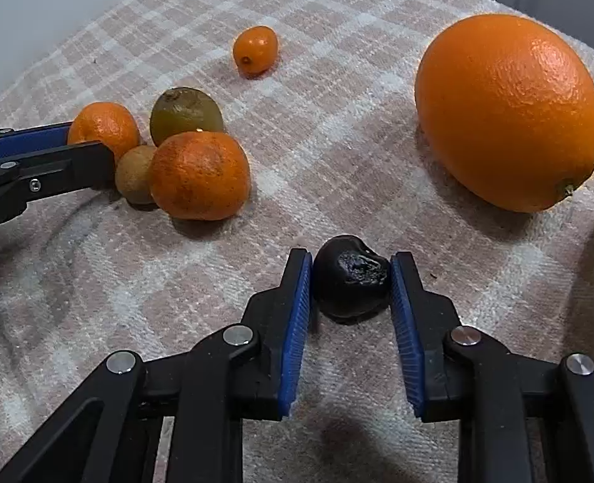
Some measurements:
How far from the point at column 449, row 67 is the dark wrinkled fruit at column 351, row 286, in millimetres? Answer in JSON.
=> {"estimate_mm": 76}
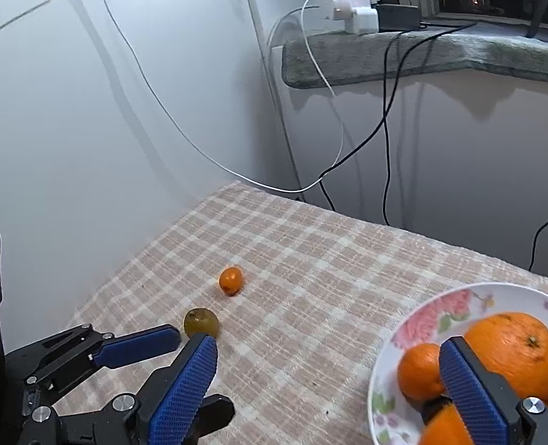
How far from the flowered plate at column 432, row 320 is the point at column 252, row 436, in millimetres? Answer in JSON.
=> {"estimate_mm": 161}
